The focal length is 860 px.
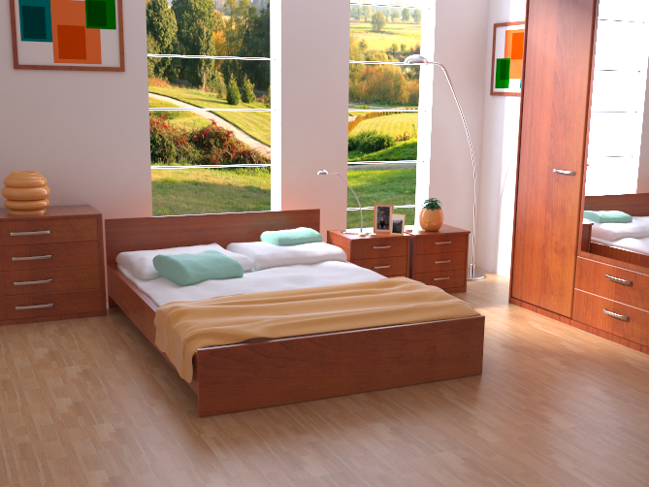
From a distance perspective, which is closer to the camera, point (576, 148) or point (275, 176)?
point (576, 148)

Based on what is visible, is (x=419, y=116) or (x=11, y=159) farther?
(x=419, y=116)

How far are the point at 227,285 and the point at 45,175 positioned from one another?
4.98 feet

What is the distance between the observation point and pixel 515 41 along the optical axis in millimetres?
6142

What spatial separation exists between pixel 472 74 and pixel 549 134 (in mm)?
1456

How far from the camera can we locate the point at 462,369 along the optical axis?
4.13 m

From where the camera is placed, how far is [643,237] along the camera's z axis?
4506mm

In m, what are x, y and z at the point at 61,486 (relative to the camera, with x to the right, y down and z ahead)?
(-0.91, 0.84, 2.98)

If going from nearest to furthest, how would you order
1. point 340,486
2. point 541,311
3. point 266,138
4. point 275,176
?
point 340,486 < point 541,311 < point 275,176 < point 266,138

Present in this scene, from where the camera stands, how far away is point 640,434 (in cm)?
346

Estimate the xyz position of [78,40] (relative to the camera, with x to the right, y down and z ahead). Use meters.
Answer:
(-1.48, -1.22, 5.28)

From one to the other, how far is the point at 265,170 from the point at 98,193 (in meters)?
2.76

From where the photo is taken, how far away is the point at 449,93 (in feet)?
21.0

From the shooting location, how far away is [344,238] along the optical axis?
5.55 m

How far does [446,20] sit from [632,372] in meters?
3.13

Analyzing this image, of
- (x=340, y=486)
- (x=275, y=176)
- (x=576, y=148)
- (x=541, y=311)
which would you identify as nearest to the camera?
(x=340, y=486)

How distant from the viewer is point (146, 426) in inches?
138

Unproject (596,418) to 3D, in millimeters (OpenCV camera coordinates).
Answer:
(1163, 749, 3622)

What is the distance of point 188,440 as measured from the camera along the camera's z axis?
337 centimetres

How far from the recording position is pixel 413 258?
5695 millimetres

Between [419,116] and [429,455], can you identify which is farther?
[419,116]

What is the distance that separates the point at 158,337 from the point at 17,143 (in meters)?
1.82

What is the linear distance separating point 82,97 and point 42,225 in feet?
2.89
